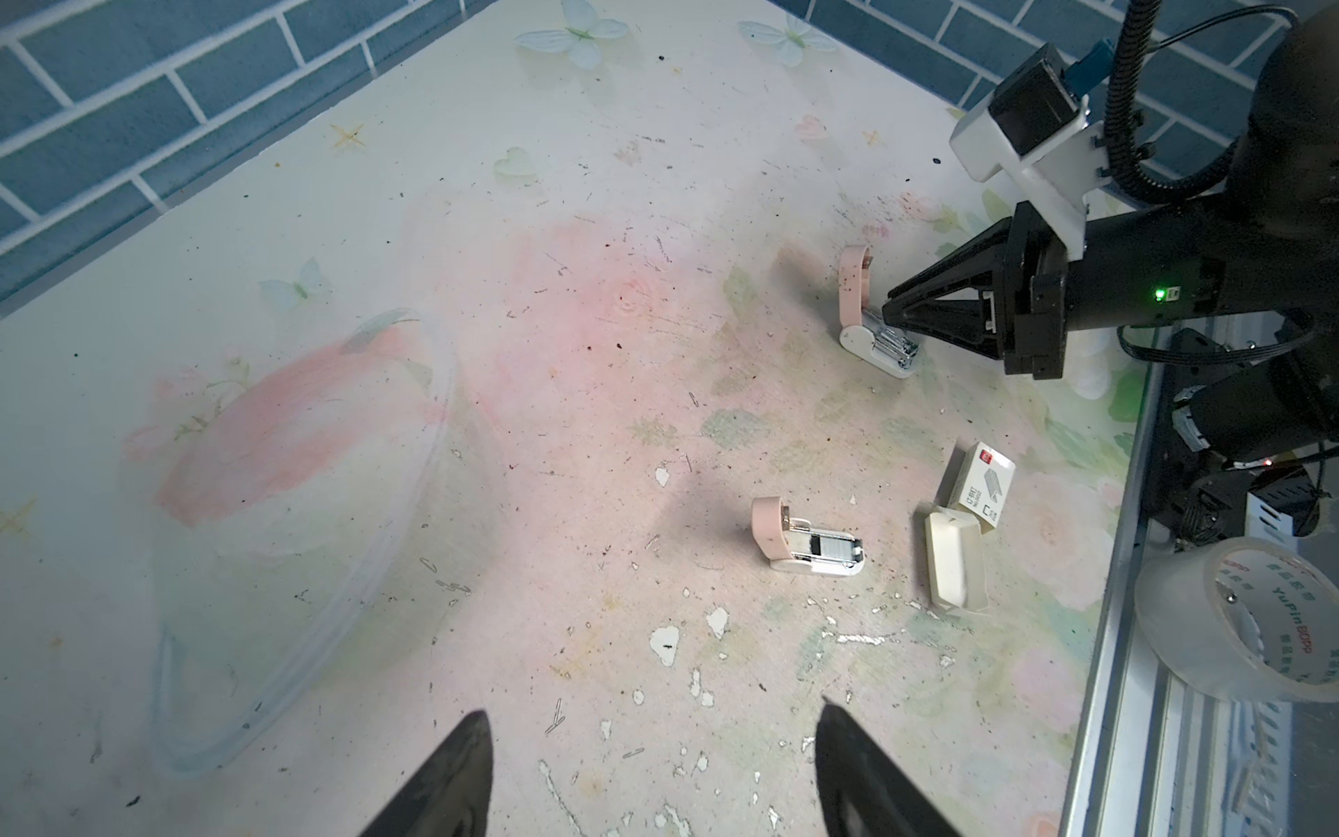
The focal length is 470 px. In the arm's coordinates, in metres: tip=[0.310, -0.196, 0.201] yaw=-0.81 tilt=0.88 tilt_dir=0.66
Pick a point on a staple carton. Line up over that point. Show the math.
Staple carton: pixel (984, 487)
Where the gripper would land: (606, 693)
Error right in the image ≈ 0.264 m
Error up in the image ≈ 0.120 m
Image right, in the arm's axes = (cos(yaw), sin(yaw)) = (cos(-0.81), sin(-0.81)) = (0.689, -0.724)
Image up, in the arm's axes = (-sin(yaw), cos(yaw)) = (0.724, 0.689)
Move = error right · image right + error up · image up = 0.264 · (0.689, -0.724) + 0.120 · (0.724, 0.689) = (0.269, -0.108) m
Target = tip + move = (0.310, -0.196) + (0.269, -0.108) = (0.579, -0.304) m
Distance to move = √(0.269² + (-0.108)²) = 0.290 m
Already lined up (within 0.02 m)? 0.290 ≥ 0.02, so no
